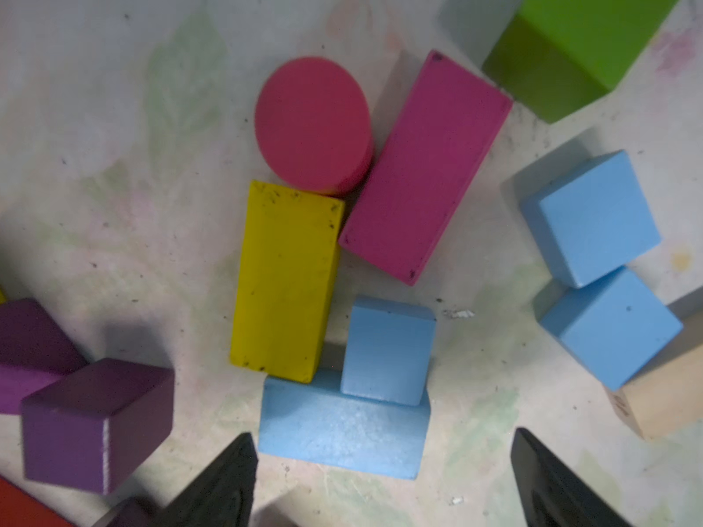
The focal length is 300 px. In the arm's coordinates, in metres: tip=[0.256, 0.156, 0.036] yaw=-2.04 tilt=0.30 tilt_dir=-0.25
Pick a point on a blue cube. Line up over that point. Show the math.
Blue cube: at (387, 351)
Where the gripper would land: (381, 423)
Offset right in the picture ≈ 0.003 m
Offset up in the picture ≈ 0.024 m
Picture right, in the arm's axes = (cos(yaw), sin(yaw)) = (cos(-2.04), sin(-2.04)) = (-0.452, -0.892)
Picture up, in the arm's axes = (-sin(yaw), cos(yaw)) = (0.892, -0.452)
Move = offset right × picture right + offset up × picture up = 0.003 × (-0.452, -0.892) + 0.024 × (0.892, -0.452) = (0.020, -0.014) m
New position = tip + move = (0.256, 0.156) + (0.020, -0.014) = (0.276, 0.142) m
Distance to move = √(0.020² + (-0.014)²) = 0.024 m
Already lined up (within 0.02 m)? 0.024 ≥ 0.02, so no
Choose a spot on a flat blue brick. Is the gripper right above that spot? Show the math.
Flat blue brick: at (343, 424)
Where the gripper would land: (381, 423)
Offset right in the picture ≈ -0.013 m
Offset up in the picture ≈ -0.001 m
Picture right, in the arm's axes = (cos(yaw), sin(yaw)) = (cos(-2.04), sin(-2.04)) = (-0.452, -0.892)
Picture up, in the arm's axes = (-sin(yaw), cos(yaw)) = (0.892, -0.452)
Move = offset right × picture right + offset up × picture up = -0.013 × (-0.452, -0.892) + (-0.001) × (0.892, -0.452) = (0.005, 0.012) m
New position = tip + move = (0.256, 0.156) + (0.005, 0.012) = (0.261, 0.168) m
Distance to move = √(0.005² + 0.012²) = 0.013 m
Lined up (within 0.02 m)? 0.013 < 0.02, so yes
